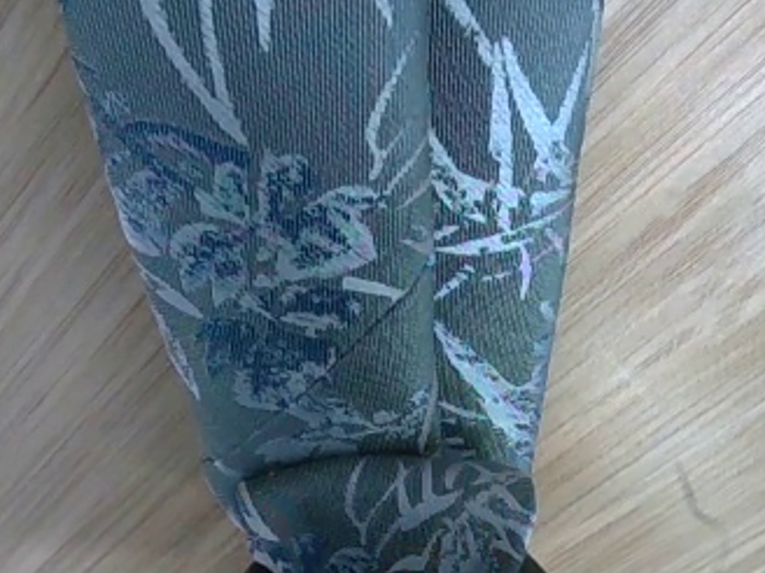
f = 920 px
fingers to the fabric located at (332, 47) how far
8.9 cm
